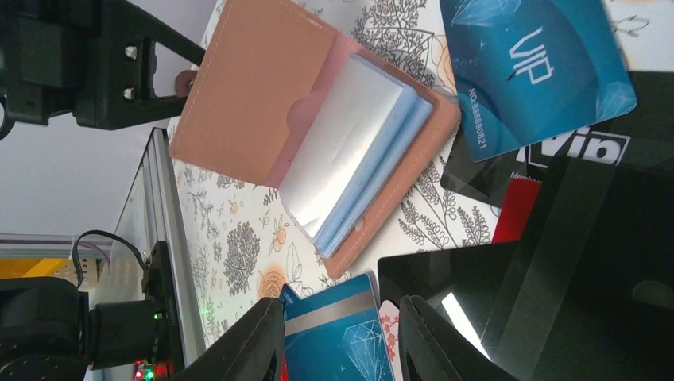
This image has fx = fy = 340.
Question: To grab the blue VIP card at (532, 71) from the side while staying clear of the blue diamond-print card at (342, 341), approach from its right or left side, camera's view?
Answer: right

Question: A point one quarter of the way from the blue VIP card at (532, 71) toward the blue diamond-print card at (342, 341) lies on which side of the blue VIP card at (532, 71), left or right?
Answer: left

